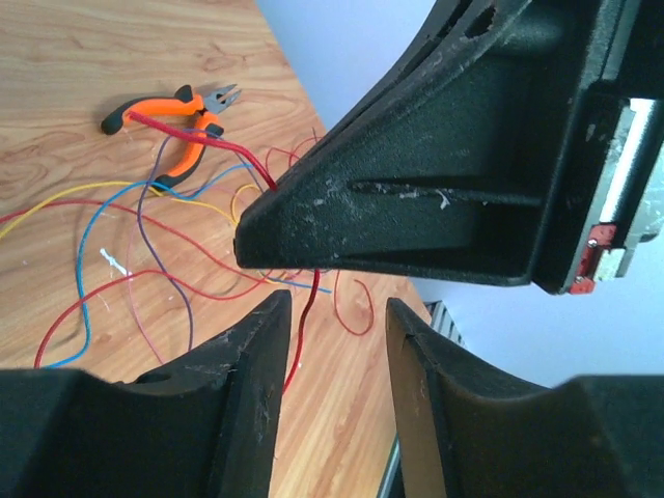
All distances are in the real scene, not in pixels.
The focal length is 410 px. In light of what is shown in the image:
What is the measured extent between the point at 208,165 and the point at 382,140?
0.918 ft

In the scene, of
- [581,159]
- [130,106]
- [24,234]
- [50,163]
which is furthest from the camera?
[130,106]

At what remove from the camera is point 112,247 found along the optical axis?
252 millimetres

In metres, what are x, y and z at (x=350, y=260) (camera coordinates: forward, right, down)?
(0.111, 0.003, 0.002)

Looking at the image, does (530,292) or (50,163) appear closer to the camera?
(50,163)

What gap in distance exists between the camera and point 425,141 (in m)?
0.103

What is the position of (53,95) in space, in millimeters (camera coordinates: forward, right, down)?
(255, -181, -100)

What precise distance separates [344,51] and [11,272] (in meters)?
0.514

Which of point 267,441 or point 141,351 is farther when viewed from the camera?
point 141,351

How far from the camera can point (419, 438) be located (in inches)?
3.10

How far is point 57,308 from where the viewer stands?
0.215m

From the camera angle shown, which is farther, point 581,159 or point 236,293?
point 236,293

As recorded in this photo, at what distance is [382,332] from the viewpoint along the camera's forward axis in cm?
48.6

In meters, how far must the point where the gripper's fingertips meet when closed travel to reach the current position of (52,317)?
0.164

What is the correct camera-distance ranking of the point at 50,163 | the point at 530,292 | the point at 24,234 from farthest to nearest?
1. the point at 530,292
2. the point at 50,163
3. the point at 24,234

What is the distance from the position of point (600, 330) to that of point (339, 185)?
67.6cm

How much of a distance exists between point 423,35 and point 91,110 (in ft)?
0.831

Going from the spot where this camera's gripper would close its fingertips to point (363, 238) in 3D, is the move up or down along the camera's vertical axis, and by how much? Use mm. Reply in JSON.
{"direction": "up", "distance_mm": 22}

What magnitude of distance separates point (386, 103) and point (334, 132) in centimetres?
1.7

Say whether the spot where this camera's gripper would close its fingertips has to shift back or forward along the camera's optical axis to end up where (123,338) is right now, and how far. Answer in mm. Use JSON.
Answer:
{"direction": "forward", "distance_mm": 89}

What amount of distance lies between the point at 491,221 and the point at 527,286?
1.915 feet

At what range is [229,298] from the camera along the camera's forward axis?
0.315m

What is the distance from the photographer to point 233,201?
35.6 cm

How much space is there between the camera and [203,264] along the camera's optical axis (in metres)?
0.306

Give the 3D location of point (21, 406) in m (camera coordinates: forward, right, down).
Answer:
(0.033, -0.026, 0.013)

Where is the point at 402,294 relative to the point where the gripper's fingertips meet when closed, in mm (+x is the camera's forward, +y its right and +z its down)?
(421, 90, 40)

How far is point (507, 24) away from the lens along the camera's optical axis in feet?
0.277
